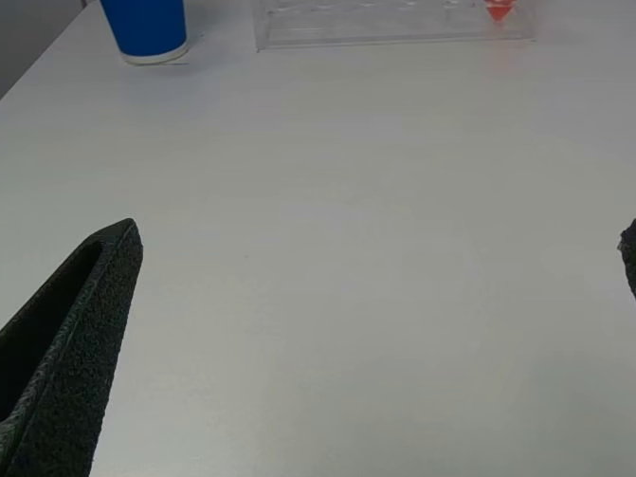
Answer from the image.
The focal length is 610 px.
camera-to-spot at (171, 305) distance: 30.7 cm.
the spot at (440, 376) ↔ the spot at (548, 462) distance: 5.5 cm.
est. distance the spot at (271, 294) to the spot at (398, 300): 6.3 cm.
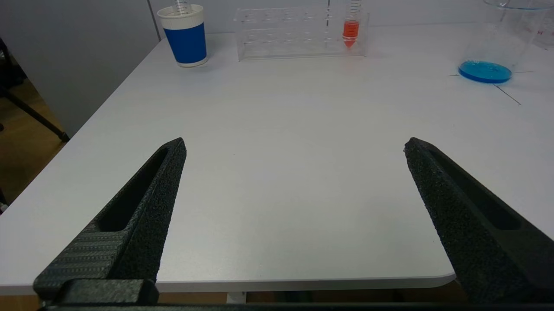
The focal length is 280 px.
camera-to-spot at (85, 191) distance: 29.9 cm.
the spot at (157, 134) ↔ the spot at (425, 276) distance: 33.5 cm.
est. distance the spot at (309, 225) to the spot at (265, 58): 38.4 cm.
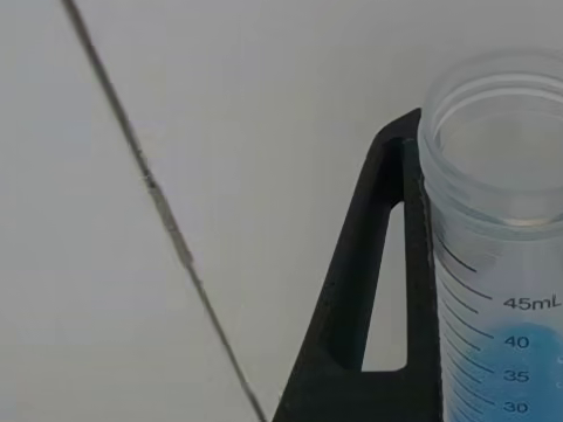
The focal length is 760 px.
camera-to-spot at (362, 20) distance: 30.6 cm.
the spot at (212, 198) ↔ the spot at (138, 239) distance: 3.5 cm.
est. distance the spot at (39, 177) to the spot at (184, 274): 8.0 cm.
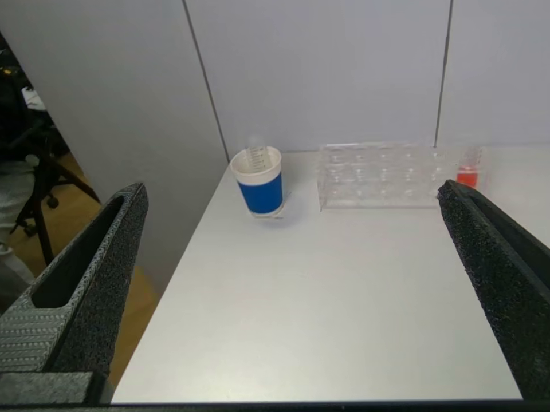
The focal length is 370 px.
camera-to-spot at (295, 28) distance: 58.1 cm.
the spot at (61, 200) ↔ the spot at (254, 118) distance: 215.3 cm.
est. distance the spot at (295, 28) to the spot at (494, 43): 29.6 cm.
